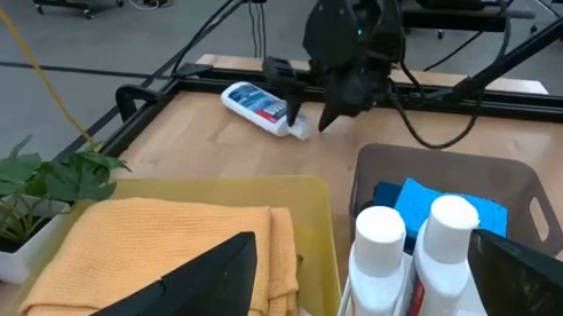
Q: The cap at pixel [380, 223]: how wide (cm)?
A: Looks like 2.4 centimetres.
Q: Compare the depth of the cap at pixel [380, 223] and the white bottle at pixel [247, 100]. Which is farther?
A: I'd go with the white bottle.
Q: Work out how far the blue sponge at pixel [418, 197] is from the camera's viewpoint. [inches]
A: It's 14.6 inches away.
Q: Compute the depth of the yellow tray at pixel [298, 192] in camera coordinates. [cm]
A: Depth: 39.7 centimetres.
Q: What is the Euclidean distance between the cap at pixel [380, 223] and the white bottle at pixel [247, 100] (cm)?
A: Looks like 47.6 centimetres.
